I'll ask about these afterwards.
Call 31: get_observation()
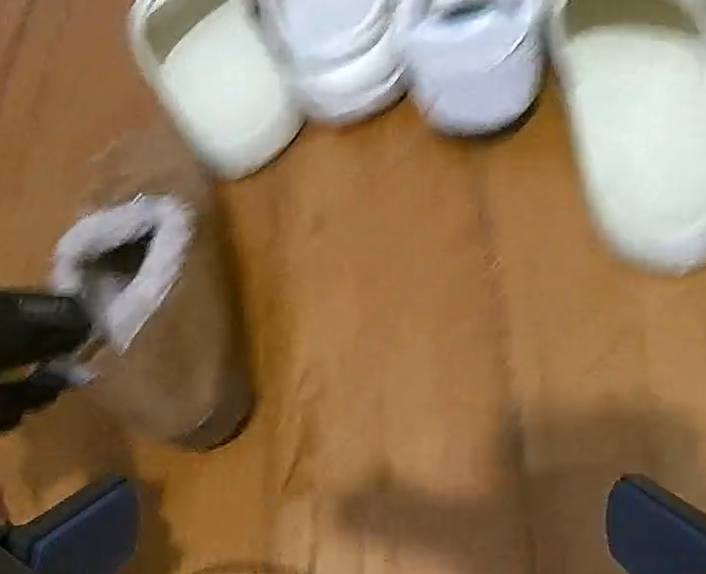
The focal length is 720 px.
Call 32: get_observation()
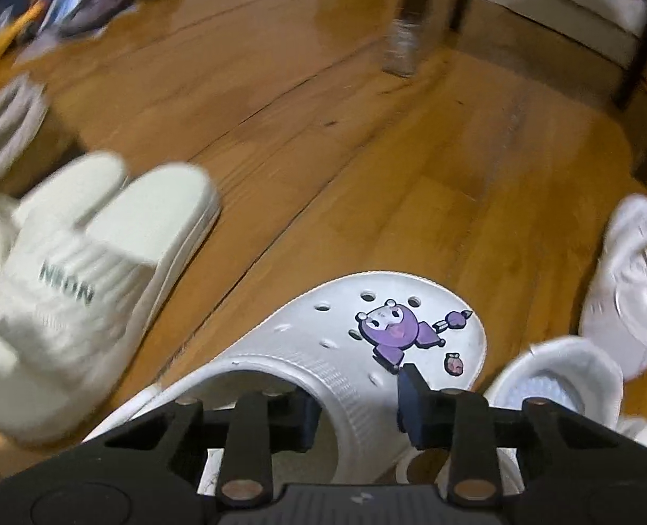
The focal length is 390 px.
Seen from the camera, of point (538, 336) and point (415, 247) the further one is point (415, 247).
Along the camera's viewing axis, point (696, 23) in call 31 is 35.8 cm out.
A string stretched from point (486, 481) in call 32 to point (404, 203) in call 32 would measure 36.6 cm.
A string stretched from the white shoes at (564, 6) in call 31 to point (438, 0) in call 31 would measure 8.0 cm.
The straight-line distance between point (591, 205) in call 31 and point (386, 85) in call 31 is 16.2 cm.
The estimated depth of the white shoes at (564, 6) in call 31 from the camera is 37.9 cm.
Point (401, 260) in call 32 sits 35.4 cm from the camera.
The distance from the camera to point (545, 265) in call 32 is 36.0 cm.
